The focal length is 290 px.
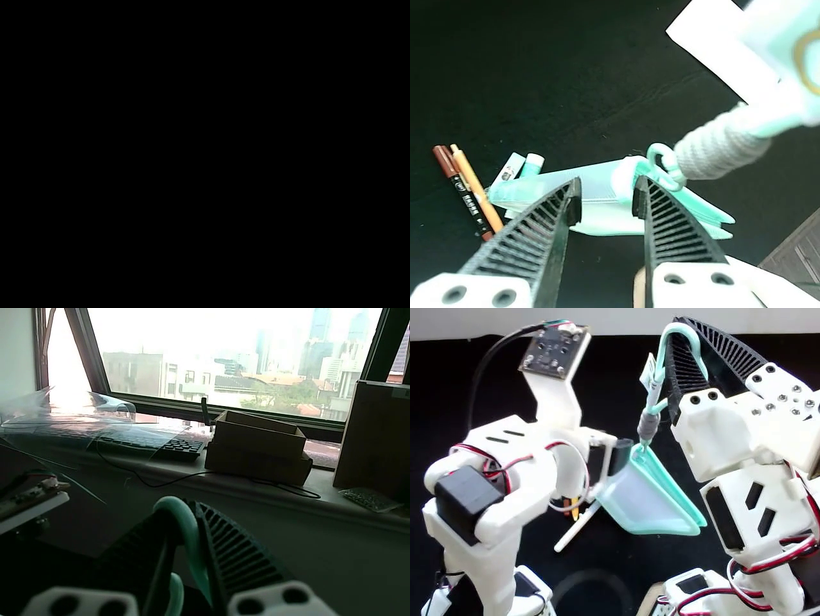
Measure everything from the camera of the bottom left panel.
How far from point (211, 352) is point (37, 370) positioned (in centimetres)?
64.4

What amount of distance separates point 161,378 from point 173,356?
9.3cm

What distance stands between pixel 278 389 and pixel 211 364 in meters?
0.253

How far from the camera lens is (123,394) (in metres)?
1.146

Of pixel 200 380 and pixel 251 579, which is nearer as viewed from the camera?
pixel 251 579

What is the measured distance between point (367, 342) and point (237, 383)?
408 millimetres

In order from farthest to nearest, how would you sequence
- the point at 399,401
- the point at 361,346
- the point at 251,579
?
the point at 361,346, the point at 399,401, the point at 251,579

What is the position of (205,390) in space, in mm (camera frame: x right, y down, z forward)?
(-27, -261, 1053)

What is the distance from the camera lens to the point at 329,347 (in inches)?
34.80

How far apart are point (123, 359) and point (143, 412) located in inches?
8.71

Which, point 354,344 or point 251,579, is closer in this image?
point 251,579

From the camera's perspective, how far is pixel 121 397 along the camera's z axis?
114.8cm

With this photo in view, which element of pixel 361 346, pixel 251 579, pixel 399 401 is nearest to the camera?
pixel 251 579

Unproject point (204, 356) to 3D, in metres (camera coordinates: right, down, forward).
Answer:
(-0.031, -0.368, 1.014)

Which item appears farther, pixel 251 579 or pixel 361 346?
pixel 361 346

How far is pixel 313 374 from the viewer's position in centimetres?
92.8

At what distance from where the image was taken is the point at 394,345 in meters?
0.751

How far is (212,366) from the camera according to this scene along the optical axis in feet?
3.334

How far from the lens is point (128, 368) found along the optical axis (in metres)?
1.118

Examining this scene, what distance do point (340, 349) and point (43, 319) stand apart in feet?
3.293

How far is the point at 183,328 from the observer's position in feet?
3.289

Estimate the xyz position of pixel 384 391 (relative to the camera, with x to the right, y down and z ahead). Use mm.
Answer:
(312, -129, 528)

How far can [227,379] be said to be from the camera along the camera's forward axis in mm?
1015
